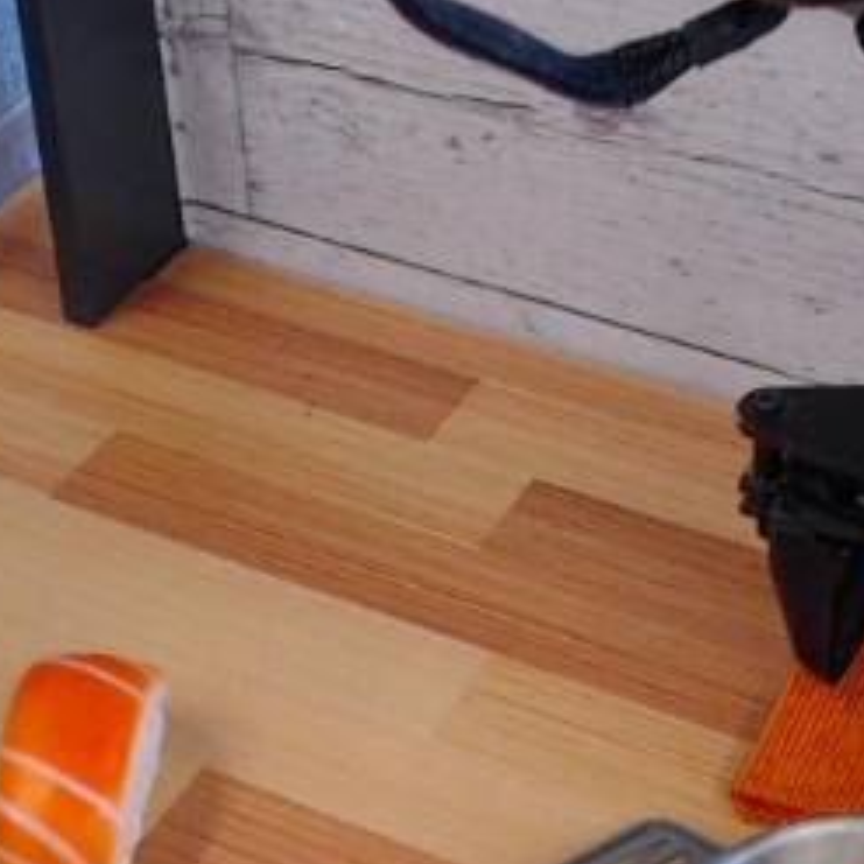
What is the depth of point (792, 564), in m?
0.437
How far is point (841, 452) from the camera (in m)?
0.416
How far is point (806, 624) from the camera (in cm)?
45.1
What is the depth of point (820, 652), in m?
0.457
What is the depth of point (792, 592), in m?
0.445
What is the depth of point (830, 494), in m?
0.428
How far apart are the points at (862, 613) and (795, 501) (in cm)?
4.4
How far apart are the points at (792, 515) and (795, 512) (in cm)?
0.1
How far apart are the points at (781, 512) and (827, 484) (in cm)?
1.1
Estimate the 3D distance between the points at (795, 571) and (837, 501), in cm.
1.7
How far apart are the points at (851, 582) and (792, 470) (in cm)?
3.1
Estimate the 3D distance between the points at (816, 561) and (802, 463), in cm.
2.0
